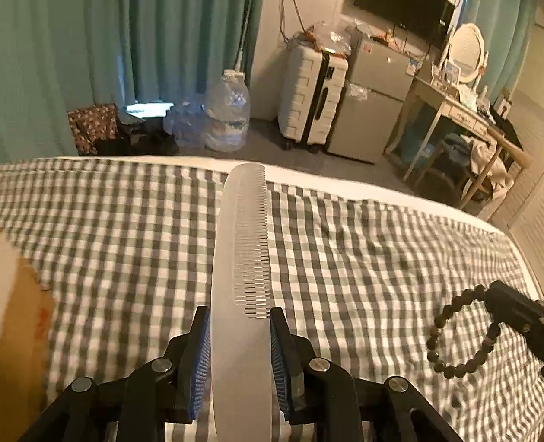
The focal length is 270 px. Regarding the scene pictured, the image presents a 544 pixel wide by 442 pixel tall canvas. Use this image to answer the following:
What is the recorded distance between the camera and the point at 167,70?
151.3cm

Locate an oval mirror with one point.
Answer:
[464,53]

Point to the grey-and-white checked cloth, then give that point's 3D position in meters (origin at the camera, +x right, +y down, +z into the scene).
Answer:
(128,254), at (-0.139, 0.031, 0.229)

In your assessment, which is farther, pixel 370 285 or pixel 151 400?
pixel 370 285

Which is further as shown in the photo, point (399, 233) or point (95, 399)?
point (399, 233)

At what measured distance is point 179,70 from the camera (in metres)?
1.526

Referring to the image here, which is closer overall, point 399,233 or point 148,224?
point 148,224

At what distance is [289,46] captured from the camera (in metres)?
1.388

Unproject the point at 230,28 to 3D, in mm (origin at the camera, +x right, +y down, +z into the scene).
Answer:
(-219, -1256, 1370)

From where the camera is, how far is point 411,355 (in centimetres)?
21.9

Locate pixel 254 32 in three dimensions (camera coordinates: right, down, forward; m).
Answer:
(-0.067, -1.193, 1.364)

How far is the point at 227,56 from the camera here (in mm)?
1506

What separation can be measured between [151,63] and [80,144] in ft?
2.654

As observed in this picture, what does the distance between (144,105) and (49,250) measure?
71.99 inches

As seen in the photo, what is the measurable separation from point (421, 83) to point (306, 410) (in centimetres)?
193.7

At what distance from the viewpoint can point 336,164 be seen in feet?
5.195

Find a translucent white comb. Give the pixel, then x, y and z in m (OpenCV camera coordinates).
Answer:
[242,297], at (-0.013, 0.036, 0.120)

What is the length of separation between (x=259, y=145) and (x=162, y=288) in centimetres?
142.4

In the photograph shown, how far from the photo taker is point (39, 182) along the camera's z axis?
0.790 ft

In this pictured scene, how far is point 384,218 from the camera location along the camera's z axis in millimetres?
319
